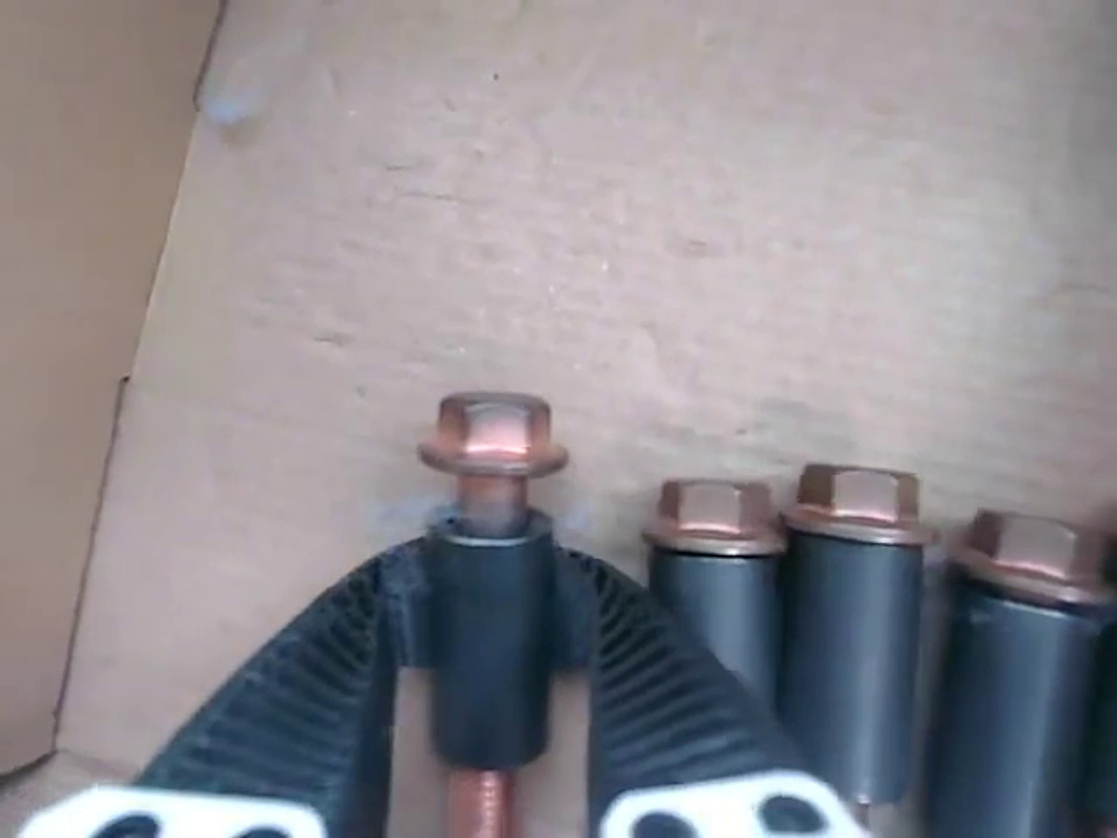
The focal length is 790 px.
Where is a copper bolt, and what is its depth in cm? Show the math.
Location: (704, 515)
Endpoints: (656, 512), (773, 521)
Size in pixels = sqrt((773 - 656)^2 + (521 - 512)^2) = 117 px
Physical size ≈ 1.8 cm
Distance = focal length * physical size / size in pixels = 790 * 1.8 / 117 = 12.2 cm
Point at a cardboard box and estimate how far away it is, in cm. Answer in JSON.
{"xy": [770, 236], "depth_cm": 13.3}
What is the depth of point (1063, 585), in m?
0.104
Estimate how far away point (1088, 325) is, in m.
0.126
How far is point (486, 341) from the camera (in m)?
0.139
